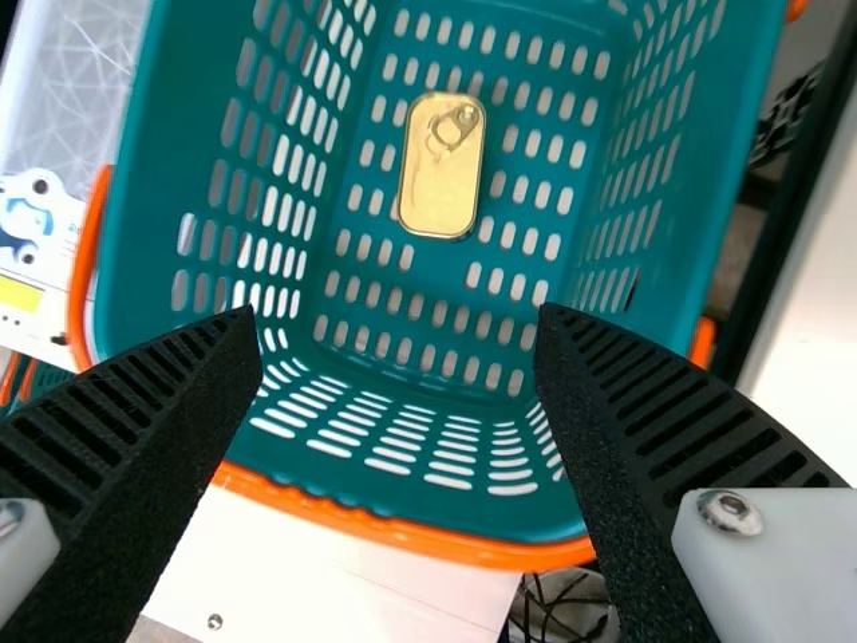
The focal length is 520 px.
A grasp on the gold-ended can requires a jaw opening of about 0.050 metres.
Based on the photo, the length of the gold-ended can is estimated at 0.091 metres.
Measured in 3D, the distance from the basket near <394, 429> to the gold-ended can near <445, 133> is 0.187 metres.
